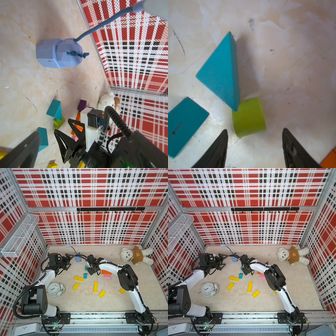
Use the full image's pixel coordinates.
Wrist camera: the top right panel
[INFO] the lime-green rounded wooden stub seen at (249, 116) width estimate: 3.0 centimeters
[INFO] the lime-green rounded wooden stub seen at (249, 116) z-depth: 8.9 centimeters
